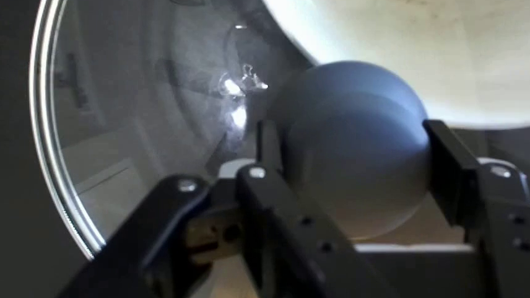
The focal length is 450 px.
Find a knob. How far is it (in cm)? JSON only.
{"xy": [357, 148], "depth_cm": 15.1}
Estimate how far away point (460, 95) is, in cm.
26.9
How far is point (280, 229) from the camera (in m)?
0.094
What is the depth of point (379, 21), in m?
0.275
